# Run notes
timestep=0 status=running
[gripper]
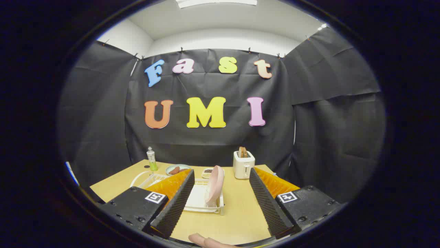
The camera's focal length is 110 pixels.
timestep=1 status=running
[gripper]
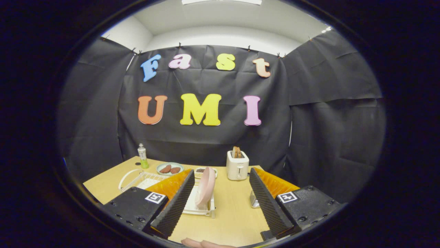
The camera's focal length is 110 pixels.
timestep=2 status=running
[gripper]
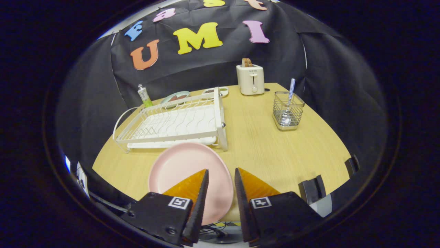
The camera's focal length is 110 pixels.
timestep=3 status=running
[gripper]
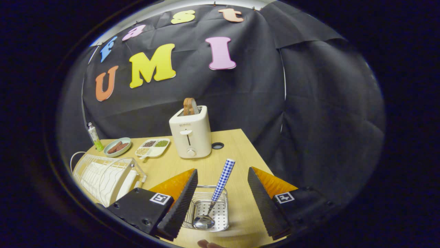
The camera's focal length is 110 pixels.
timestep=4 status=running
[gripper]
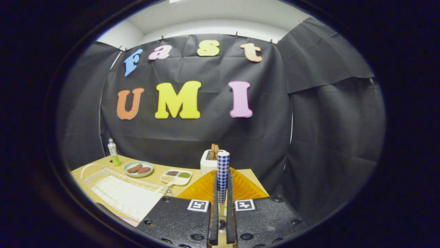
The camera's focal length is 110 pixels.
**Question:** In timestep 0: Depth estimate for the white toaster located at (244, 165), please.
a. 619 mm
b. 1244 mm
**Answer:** a

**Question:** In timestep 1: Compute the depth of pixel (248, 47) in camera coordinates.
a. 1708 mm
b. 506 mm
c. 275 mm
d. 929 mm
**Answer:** d

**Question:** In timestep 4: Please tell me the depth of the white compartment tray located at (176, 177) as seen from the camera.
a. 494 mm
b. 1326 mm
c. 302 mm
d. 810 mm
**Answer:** a

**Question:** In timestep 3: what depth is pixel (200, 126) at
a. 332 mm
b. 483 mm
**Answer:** a

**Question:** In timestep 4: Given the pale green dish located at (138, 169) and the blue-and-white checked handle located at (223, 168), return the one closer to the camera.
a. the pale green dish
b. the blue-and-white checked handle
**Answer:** b

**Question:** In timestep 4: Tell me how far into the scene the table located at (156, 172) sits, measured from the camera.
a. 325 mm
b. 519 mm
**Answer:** b

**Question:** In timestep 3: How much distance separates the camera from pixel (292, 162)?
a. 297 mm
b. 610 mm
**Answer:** b

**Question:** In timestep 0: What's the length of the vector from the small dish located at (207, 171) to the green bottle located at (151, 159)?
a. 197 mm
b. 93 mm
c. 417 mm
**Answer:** c

